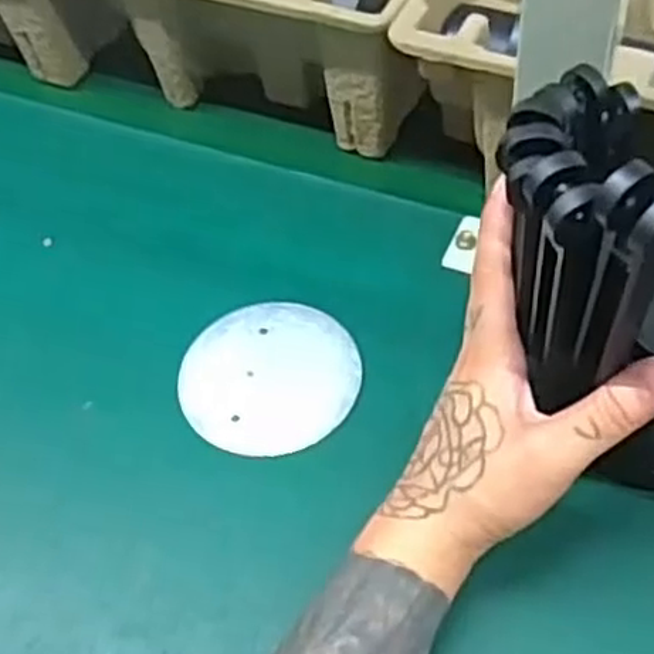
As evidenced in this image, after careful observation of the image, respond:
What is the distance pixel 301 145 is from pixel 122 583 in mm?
306

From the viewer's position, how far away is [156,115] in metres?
0.63

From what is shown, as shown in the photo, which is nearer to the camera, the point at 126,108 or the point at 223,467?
the point at 223,467

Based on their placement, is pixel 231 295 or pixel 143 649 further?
pixel 231 295

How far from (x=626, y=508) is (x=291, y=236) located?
24.6cm

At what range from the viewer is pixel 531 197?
0.30 m

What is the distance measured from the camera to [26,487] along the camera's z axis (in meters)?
0.47

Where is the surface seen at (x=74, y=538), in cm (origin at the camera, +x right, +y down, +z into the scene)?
(-12.1, 10.2, 44.8)

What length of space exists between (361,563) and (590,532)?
0.13 metres

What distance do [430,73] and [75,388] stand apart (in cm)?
25.4

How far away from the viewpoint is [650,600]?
399mm

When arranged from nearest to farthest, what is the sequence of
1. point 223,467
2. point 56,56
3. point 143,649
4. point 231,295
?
point 143,649, point 223,467, point 231,295, point 56,56

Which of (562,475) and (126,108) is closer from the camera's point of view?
(562,475)

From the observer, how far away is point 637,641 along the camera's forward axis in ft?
1.28

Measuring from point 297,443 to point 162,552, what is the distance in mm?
84

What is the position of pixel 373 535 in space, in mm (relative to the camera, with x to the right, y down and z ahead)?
(19, 85, 374)

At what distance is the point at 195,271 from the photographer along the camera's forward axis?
21.20 inches

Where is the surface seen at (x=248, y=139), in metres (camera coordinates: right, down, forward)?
(-0.050, -0.120, 0.614)

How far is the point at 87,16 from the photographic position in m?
0.65

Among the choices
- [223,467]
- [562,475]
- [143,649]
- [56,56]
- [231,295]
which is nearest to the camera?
[562,475]

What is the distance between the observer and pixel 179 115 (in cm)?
63.7

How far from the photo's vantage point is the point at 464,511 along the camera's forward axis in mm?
361

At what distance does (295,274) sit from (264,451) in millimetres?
117
